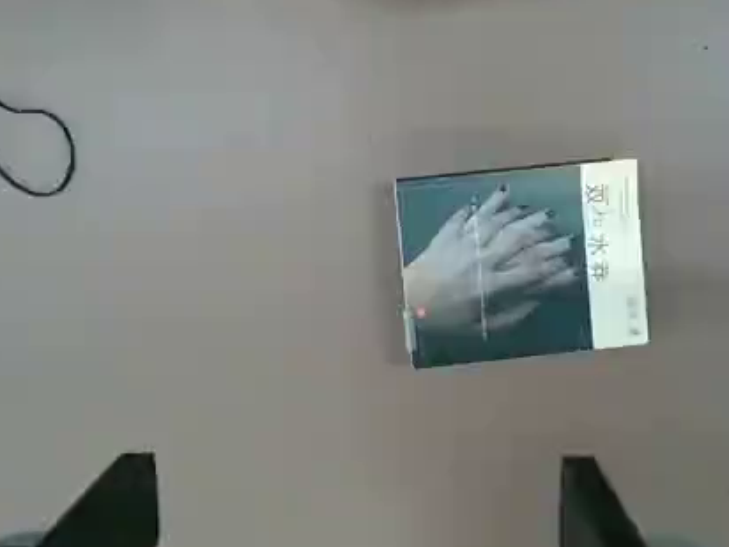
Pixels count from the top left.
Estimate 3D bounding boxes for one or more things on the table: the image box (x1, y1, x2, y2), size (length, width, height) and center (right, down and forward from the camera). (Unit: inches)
1. teal book: [395, 159, 649, 368], [8.2, 6.4, 1.2], [5.4, -0.4, 23.3] in

